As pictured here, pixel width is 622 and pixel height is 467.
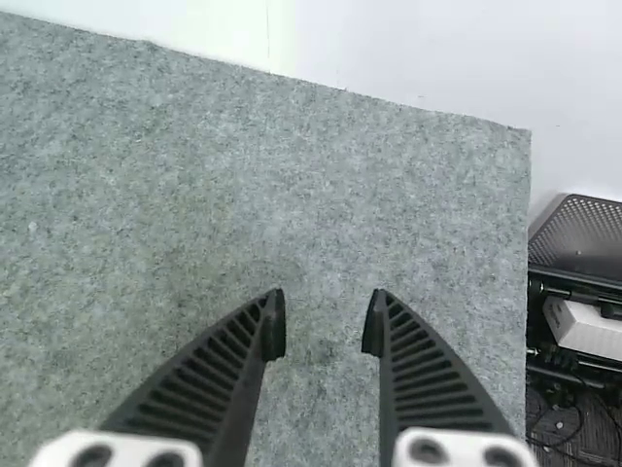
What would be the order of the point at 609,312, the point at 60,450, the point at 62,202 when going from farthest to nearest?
the point at 609,312
the point at 62,202
the point at 60,450

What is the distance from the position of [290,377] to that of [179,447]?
0.484 ft

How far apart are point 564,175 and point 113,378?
521 mm

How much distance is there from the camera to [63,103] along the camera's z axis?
0.878 ft

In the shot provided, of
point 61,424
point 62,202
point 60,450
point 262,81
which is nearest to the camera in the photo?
point 60,450

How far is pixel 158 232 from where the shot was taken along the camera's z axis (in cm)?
24.0

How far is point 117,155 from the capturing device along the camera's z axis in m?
0.257

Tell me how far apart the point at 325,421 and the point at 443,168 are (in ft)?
0.525

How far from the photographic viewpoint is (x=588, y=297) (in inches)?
28.91

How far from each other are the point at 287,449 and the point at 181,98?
20.8cm

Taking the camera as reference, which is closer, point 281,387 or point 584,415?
point 281,387

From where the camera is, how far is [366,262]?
24.3 cm

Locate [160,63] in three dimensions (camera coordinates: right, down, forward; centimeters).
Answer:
(-9.4, -10.6, 28.5)

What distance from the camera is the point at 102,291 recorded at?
225 mm

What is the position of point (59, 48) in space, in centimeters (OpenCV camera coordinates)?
(-15.9, -11.6, 28.6)

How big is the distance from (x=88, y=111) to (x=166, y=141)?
0.051 meters

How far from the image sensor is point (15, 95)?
26.7 cm

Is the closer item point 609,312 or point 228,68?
point 228,68

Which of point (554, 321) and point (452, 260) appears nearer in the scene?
point (452, 260)

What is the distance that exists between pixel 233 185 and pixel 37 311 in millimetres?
118

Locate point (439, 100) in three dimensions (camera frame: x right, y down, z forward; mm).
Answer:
(124, -119, 413)

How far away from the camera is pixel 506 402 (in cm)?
21.2

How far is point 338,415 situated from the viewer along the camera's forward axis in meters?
0.208
